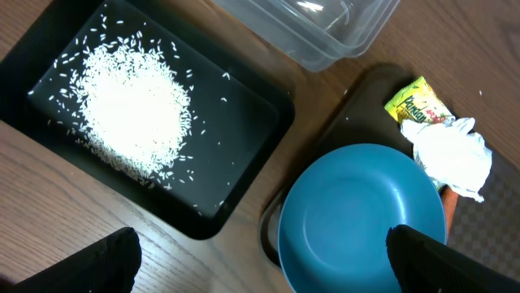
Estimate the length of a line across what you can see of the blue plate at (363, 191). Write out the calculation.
True span ≈ 19.2 cm
Opposite edges: (281, 218), (444, 218)
Span in the image = 444 − 281 = 163 px
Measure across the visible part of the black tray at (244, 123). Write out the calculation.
True span ≈ 28.5 cm
Opposite edges: (31, 26), (255, 176)
Span in the image = √((255 − 31)² + (176 − 26)²) = 270 px
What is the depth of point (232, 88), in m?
0.324
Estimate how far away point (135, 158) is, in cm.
30.5
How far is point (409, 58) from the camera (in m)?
0.364
